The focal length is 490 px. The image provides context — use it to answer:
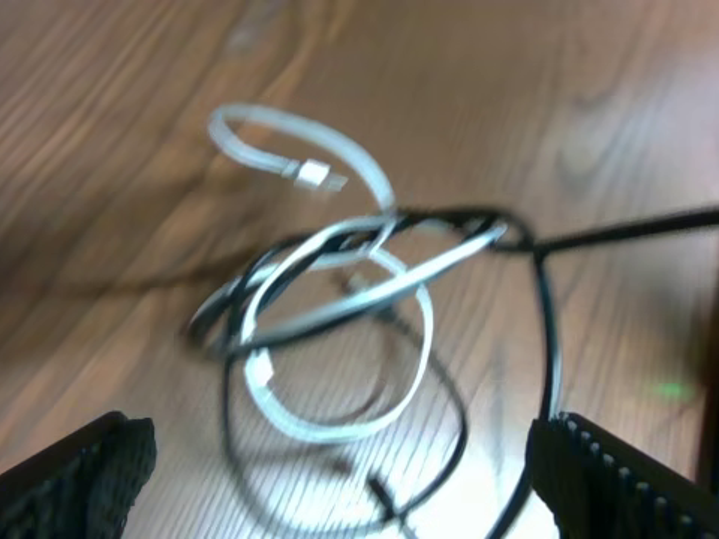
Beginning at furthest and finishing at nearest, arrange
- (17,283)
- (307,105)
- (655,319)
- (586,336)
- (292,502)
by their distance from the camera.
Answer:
(655,319) → (586,336) → (307,105) → (292,502) → (17,283)

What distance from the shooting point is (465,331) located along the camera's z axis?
0.302 m

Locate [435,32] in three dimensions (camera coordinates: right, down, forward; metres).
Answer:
(0.054, -0.169, 0.346)

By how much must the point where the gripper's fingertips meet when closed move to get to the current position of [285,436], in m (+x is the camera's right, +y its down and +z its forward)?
(-0.034, 0.051, 0.150)

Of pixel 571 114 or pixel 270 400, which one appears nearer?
pixel 270 400

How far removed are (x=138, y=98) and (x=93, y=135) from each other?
31mm

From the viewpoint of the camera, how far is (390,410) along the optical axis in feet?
0.888

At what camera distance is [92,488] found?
0.071 m

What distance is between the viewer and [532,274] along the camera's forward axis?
0.334 metres

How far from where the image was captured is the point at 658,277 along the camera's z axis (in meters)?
0.387

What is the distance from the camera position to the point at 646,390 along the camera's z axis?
0.355 meters

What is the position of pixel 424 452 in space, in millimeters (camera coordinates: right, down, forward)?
(36, 103, 274)

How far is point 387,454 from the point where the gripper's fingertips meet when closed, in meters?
0.183

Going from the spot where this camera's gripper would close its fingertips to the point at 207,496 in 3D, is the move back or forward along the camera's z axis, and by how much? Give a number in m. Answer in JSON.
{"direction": "forward", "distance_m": 0.129}

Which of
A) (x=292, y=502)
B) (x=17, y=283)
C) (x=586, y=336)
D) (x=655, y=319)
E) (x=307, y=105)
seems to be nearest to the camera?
(x=17, y=283)

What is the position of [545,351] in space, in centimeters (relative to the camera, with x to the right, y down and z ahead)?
(12.3, 5.4, 32.5)

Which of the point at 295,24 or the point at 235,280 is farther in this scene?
the point at 295,24

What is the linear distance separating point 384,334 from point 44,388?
16.9 centimetres

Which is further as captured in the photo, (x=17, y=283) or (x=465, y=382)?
(x=465, y=382)

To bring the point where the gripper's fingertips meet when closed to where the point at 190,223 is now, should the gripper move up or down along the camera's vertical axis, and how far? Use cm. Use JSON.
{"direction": "up", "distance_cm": 5.7}

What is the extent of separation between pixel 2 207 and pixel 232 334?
4.72 inches

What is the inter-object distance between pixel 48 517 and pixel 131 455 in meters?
0.022

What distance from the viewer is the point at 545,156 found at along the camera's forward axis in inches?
14.34

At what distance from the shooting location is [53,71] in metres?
0.236

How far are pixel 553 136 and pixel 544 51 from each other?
75mm

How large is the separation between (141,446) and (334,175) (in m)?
0.220

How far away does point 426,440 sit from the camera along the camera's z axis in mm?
276
